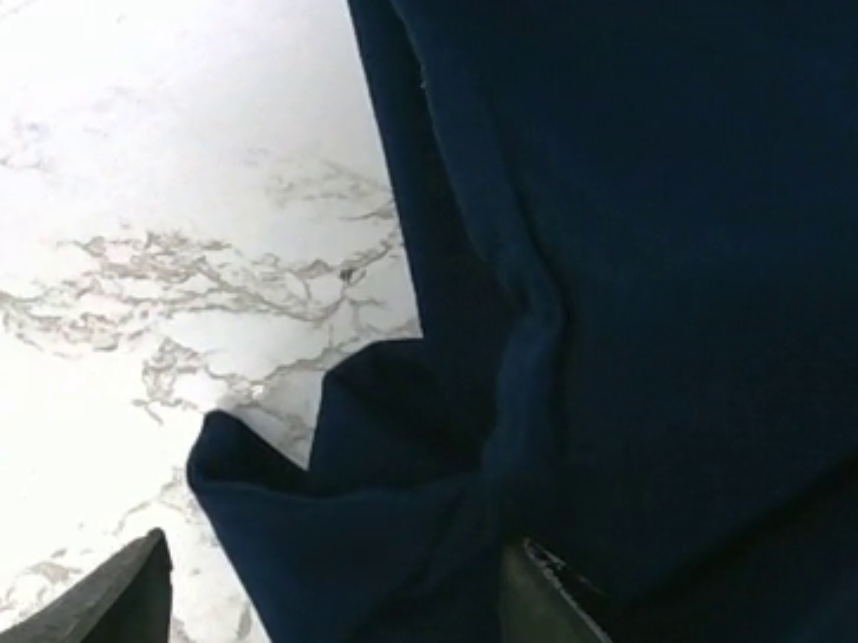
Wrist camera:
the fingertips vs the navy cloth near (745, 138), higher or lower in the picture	Lower.
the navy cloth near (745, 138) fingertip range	0.101m.
